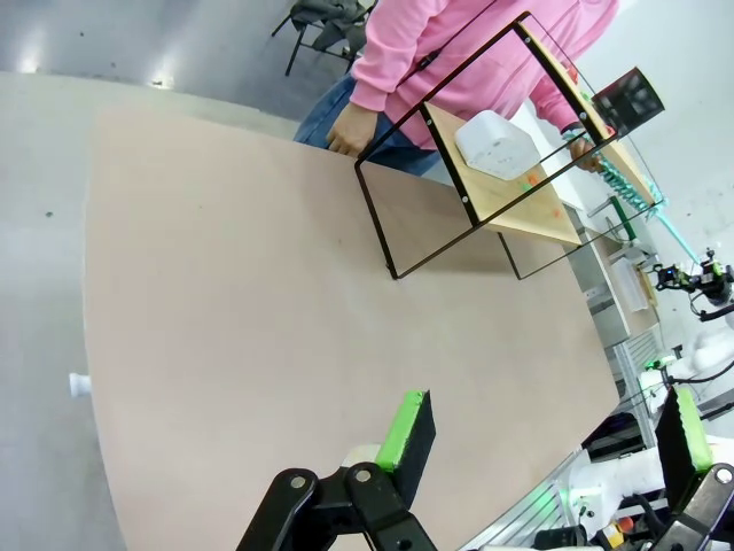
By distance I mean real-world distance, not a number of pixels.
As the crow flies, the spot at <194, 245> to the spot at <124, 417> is 0.233 m.
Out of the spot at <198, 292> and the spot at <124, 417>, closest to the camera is the spot at <124, 417>.
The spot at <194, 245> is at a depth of 0.467 m.
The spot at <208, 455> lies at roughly 0.356 m from the camera.
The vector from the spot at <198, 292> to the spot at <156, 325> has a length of 0.077 m.
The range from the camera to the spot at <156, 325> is 0.377 m.
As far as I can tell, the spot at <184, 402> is 0.364 m from the camera.
